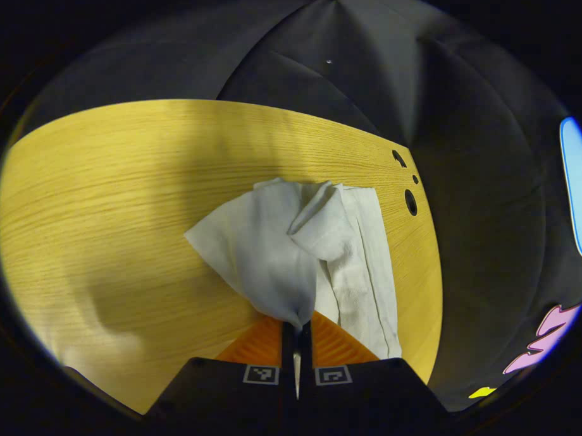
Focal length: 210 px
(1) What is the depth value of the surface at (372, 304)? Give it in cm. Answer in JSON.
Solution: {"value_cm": 20.7}
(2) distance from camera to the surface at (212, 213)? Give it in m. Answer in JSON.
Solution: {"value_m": 0.134}
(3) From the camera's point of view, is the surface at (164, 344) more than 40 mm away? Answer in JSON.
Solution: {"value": true}
